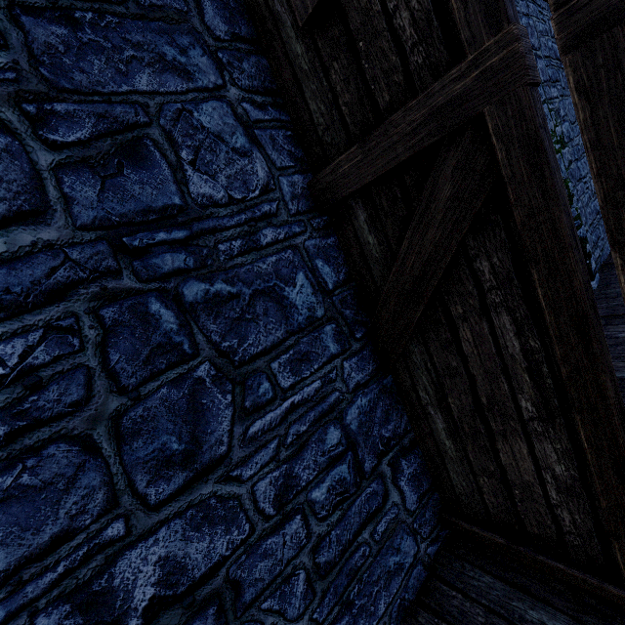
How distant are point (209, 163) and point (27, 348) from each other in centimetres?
128

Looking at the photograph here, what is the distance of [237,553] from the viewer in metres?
1.65

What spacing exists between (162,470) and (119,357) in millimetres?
574

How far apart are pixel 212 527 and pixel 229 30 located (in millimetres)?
2939

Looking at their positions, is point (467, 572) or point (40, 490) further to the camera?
point (467, 572)

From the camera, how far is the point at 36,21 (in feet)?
4.63

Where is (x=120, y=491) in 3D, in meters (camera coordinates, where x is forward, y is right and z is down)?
(1.39, -0.85, 0.80)

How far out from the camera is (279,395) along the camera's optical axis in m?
1.91

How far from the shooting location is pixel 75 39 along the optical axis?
4.90ft

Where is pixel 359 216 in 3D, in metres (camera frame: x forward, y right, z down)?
(2.12, 0.32, -0.65)

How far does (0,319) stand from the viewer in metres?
1.23

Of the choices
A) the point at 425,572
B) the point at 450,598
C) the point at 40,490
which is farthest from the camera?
the point at 425,572

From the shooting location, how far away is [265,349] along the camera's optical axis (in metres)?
1.89

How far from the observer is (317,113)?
6.66ft

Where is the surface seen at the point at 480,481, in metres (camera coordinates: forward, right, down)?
(2.29, 1.23, 1.24)

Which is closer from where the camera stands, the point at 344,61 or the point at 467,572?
the point at 344,61

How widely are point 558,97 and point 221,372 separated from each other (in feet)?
29.3

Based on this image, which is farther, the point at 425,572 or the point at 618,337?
the point at 618,337

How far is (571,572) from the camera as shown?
6.34ft

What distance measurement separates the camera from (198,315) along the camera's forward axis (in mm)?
1680

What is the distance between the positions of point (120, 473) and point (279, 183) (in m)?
1.85

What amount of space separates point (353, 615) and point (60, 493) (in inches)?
76.6

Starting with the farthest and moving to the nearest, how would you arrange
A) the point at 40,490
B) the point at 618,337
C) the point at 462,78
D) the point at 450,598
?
the point at 618,337 → the point at 450,598 → the point at 462,78 → the point at 40,490
